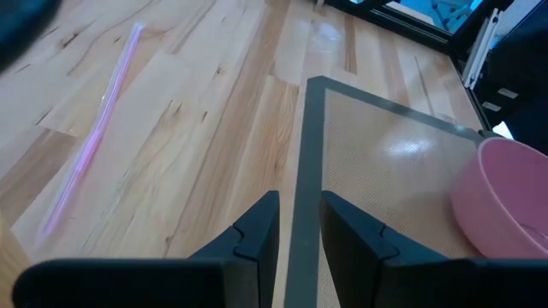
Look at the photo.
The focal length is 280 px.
- Am I, at my fingertips, closer than 100 mm to the pink straw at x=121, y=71?
- No
- what's the in-plane offset to the bowl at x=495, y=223 from the tool tip's line
Use millimetres.
- The offset is 187 mm right and 86 mm down.
- Would the gripper still be short of the bowl after advancing 200 mm in the direction it points?
- No
